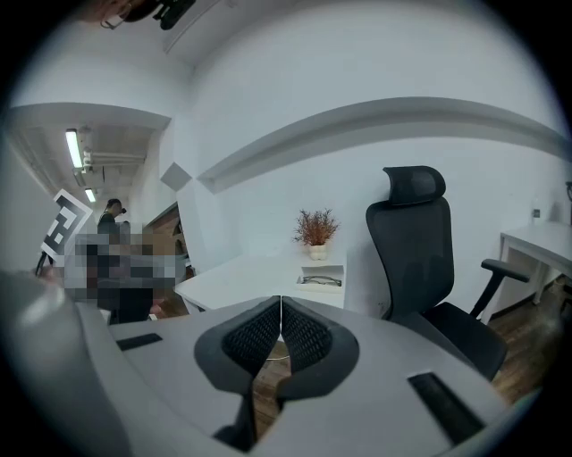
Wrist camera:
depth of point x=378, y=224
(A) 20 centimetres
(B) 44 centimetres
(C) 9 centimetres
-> B
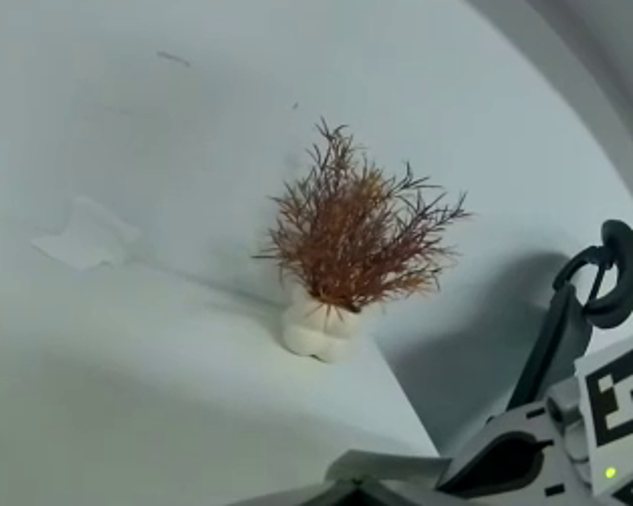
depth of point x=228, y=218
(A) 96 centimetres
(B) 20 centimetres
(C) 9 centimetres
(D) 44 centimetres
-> D
